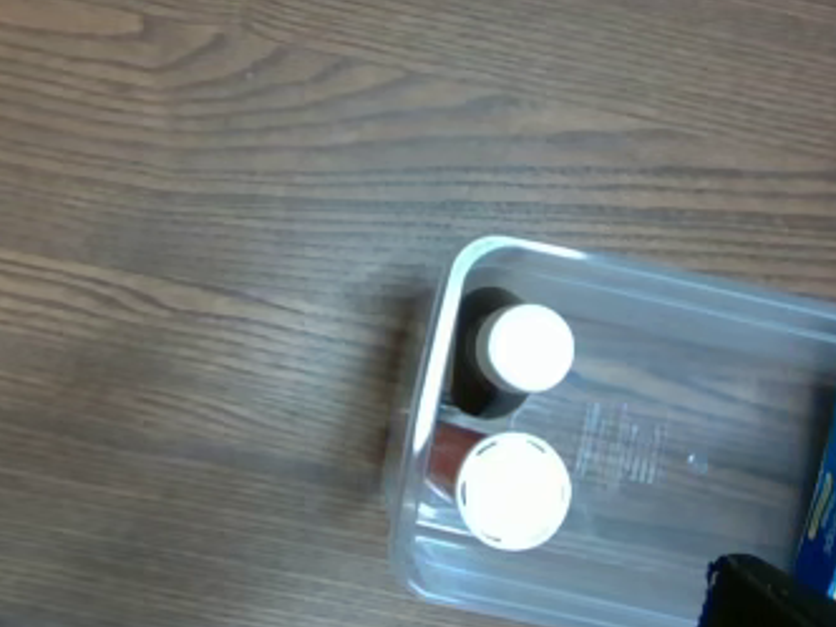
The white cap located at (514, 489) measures 3.4 centimetres across.
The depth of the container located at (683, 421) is 39.4 centimetres.
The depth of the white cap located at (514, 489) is 24.0 centimetres.
